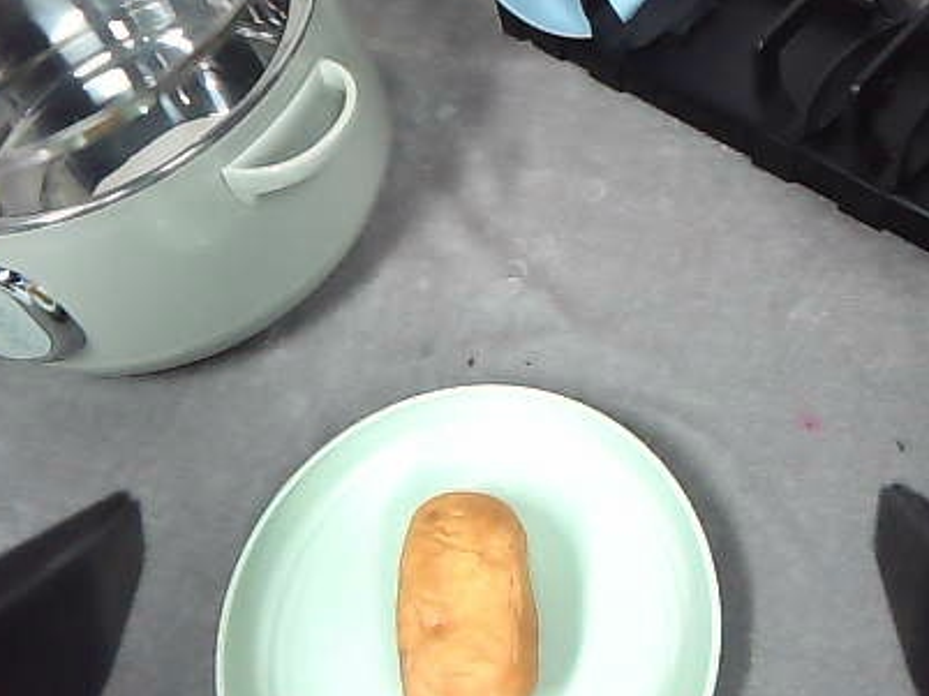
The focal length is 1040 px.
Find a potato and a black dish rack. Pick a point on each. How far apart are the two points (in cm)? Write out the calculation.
Potato: at (467, 604), depth ≈ 38.1 cm
Black dish rack: at (923, 84), depth ≈ 53.3 cm
Offset in the image plane ≈ 31.2 cm
Depth offset = 53.3 − 38.1 = 15.2 cm
Distance = √(offset in the image plane² + depth offset²) = √(31.2² + 15.2²) = 34.7 cm
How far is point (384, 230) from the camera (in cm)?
56.1
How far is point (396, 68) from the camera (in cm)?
63.3
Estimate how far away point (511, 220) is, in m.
0.548
